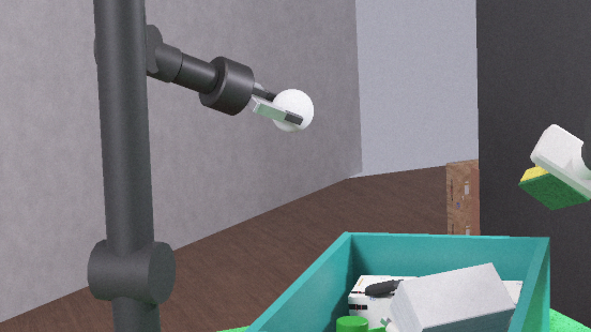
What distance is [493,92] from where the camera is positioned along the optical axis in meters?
2.46

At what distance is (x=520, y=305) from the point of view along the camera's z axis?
1.05 meters

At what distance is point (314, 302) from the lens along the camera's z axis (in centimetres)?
120.7

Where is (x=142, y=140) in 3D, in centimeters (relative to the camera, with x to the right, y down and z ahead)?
(-16.3, -2.7, 115.3)

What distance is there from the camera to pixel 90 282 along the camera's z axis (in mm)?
1168

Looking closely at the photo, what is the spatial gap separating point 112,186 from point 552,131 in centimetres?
56.3

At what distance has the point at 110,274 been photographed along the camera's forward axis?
3.797 ft

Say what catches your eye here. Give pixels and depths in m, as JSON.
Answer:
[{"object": "block", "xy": [453, 305], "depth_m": 1.037}, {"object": "plug", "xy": [382, 287], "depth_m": 1.245}, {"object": "ball", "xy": [296, 106], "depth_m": 1.624}]

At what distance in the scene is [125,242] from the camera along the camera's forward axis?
1.16 meters

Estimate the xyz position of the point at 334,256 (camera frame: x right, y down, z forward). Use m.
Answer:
(0.047, 0.109, 1.286)

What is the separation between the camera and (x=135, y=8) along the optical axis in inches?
44.68

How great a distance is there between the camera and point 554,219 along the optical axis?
7.478 feet
